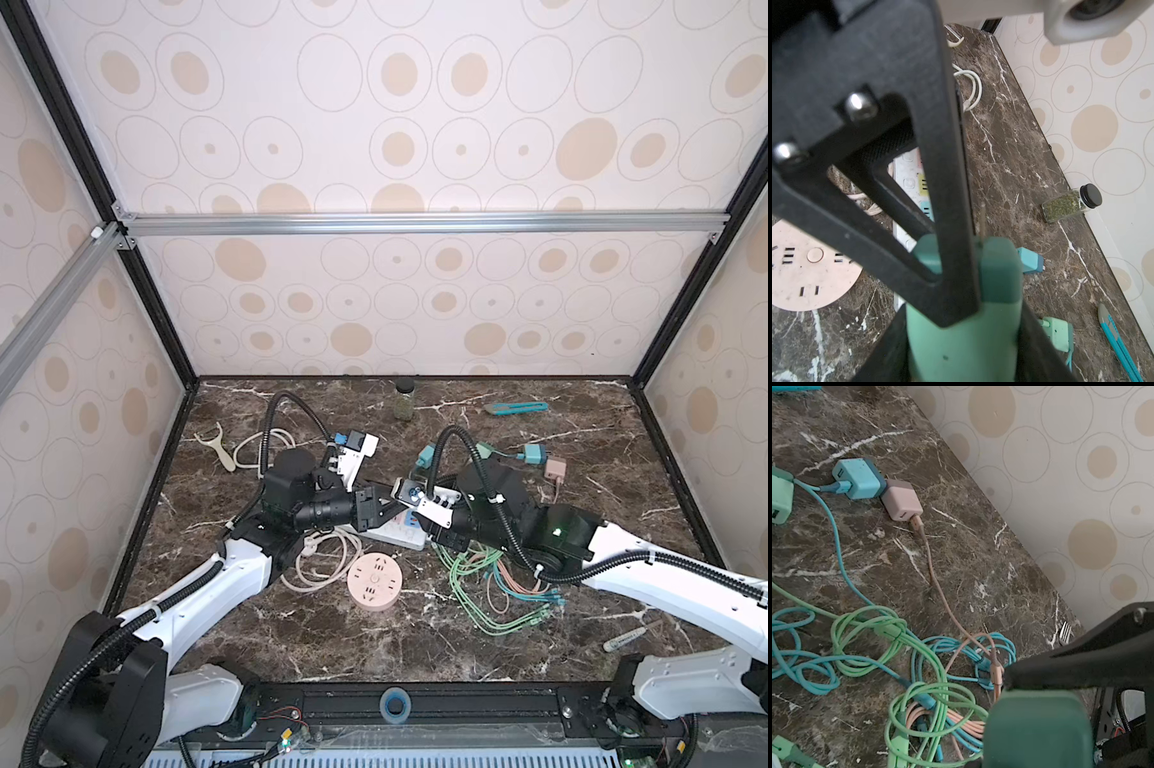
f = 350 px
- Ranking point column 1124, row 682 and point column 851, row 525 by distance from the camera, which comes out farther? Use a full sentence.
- Looking at point column 1124, row 682 and point column 851, row 525, the one further back is point column 851, row 525.
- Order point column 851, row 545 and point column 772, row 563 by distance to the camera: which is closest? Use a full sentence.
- Between point column 851, row 545 and point column 772, row 563, the lens is nearest to point column 772, row 563.
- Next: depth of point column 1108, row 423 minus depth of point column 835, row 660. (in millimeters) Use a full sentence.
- Point column 1108, row 423 sits deeper in the scene than point column 835, row 660, by 292 mm.
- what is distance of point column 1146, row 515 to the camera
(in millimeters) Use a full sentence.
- In camera coordinates, point column 1146, row 515 has a depth of 627 mm.
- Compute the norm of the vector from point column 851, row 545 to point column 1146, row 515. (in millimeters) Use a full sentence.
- Point column 851, row 545 and point column 1146, row 515 are 528 mm apart.
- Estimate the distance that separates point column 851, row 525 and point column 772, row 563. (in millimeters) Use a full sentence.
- The straight-line distance between point column 851, row 525 and point column 772, row 563 is 106 mm.
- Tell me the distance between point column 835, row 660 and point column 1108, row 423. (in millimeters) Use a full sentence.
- The estimated distance from point column 1108, row 423 to point column 835, row 660 is 585 mm.
